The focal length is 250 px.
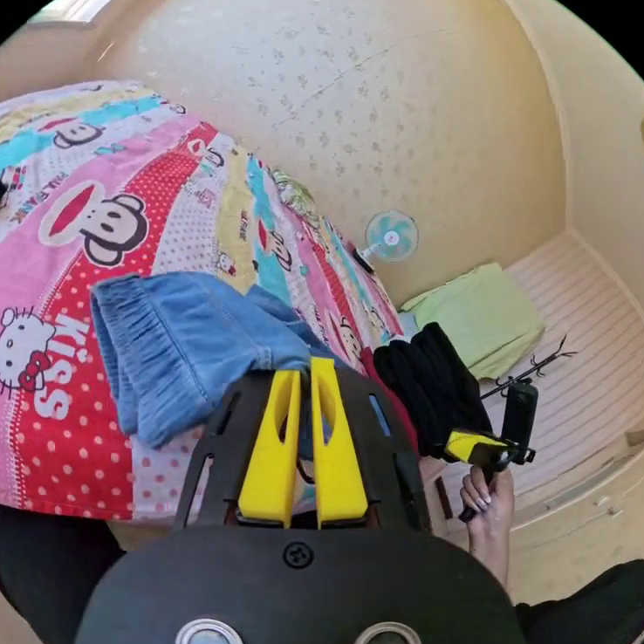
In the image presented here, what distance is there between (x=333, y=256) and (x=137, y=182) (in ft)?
3.12

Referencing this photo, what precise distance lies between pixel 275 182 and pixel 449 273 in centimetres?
188.5

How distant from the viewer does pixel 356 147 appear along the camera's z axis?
1.38 meters

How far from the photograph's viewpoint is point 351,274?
1303mm

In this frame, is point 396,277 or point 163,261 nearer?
point 163,261

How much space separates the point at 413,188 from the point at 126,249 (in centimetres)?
187.6

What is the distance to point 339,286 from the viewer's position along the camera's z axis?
964 mm

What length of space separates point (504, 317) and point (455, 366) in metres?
1.83

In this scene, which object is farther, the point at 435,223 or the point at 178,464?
the point at 435,223

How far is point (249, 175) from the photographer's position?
99.7 centimetres

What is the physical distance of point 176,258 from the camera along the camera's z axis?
0.36 m

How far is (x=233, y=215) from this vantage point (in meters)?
0.63

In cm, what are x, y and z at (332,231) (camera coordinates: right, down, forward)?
(7.0, -60.9, 162.2)

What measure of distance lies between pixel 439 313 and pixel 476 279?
55.7 cm

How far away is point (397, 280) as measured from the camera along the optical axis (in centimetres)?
226.6

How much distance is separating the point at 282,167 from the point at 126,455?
165.3cm

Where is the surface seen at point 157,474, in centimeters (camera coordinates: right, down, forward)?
(-15.5, 13.6, 16.8)

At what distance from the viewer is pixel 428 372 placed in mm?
658

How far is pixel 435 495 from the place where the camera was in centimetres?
219.1

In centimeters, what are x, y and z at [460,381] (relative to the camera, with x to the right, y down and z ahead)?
(38.4, 15.1, 60.7)

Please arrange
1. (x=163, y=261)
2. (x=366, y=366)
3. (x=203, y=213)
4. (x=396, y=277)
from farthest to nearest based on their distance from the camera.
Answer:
(x=396, y=277)
(x=366, y=366)
(x=203, y=213)
(x=163, y=261)

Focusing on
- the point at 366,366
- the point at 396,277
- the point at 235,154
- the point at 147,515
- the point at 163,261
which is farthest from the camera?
the point at 396,277

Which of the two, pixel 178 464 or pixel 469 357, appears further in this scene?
pixel 469 357
